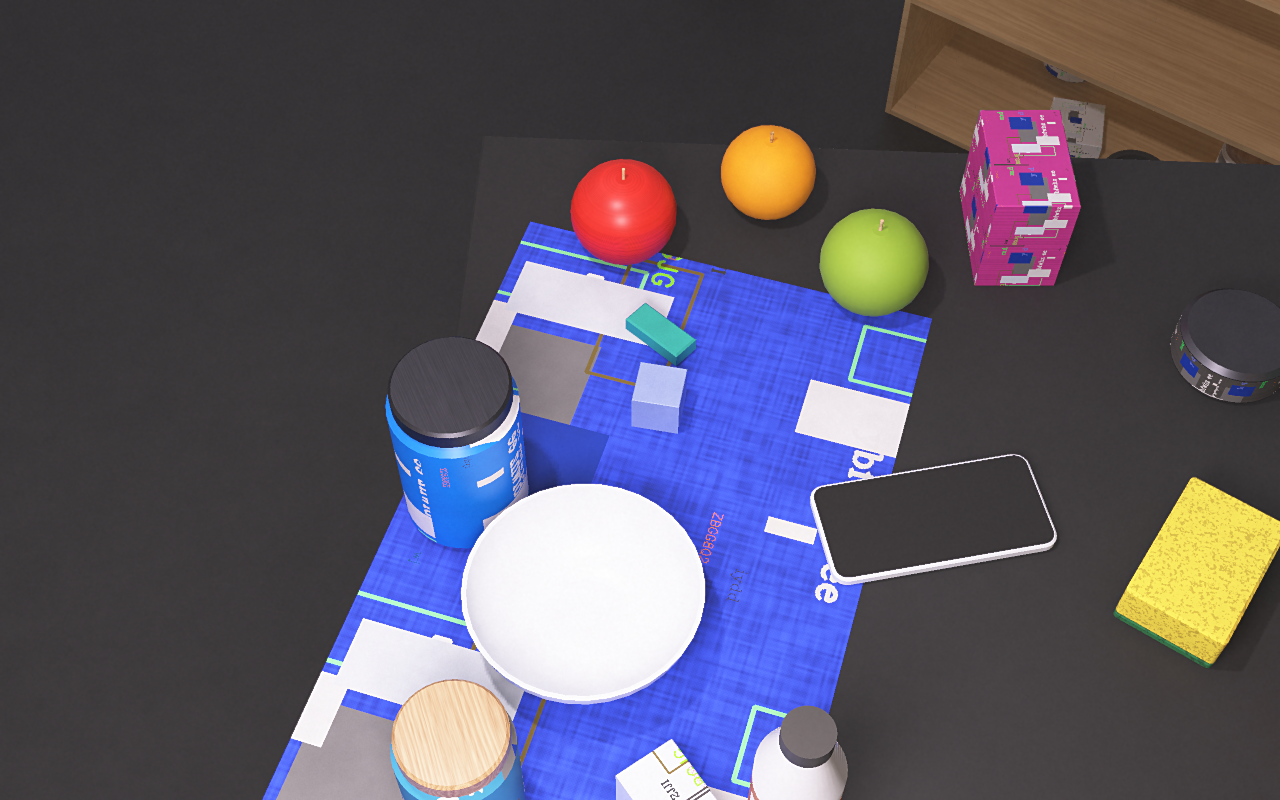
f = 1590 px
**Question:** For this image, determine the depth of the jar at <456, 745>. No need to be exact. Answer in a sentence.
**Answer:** The distance from the camera to the jar at <456, 745> is 89 centimetres.

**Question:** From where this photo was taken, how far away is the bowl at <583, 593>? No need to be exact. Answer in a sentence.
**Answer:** Judging by eye, the bowl at <583, 593> is 106 centimetres from the camera.

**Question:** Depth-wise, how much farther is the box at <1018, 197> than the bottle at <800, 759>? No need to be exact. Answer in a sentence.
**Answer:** The box at <1018, 197> sits deeper in the scene than the bottle at <800, 759>, by 31 centimetres.

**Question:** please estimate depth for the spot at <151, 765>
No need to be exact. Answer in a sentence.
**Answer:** The distance between the lens and the spot at <151, 765> is 175 centimetres.

